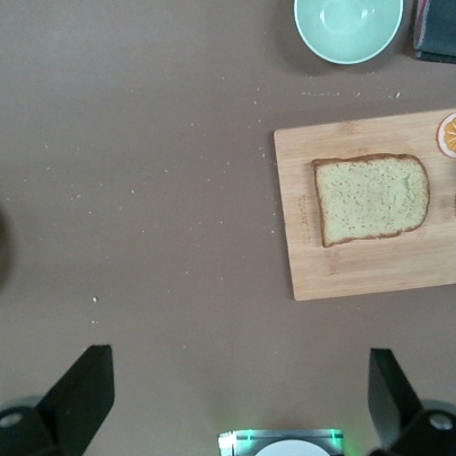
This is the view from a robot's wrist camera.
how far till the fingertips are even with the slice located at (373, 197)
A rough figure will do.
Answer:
Roughly 39 centimeters
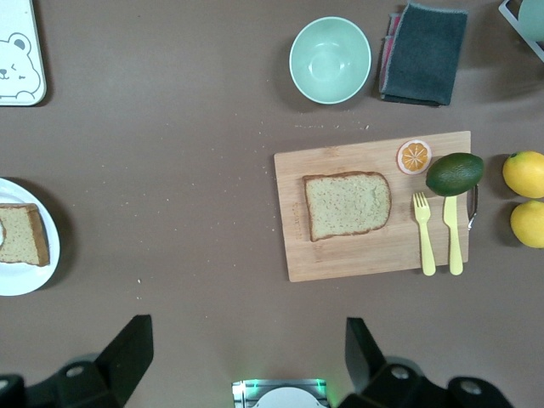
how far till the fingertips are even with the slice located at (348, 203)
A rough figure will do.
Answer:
Roughly 39 centimeters
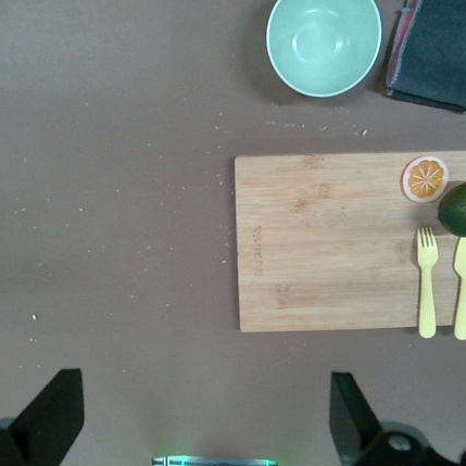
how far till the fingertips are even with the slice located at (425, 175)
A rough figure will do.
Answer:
Roughly 36 centimeters
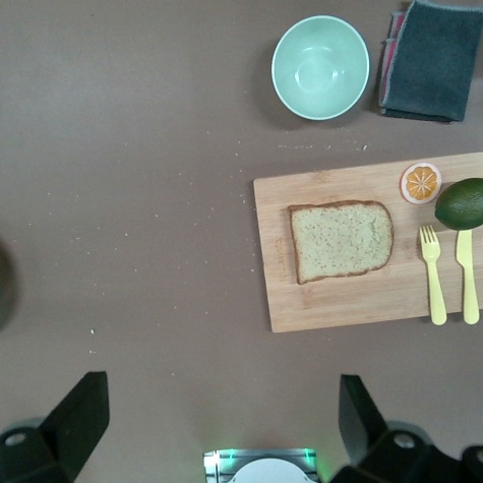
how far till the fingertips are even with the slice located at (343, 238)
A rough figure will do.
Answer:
Roughly 40 centimeters
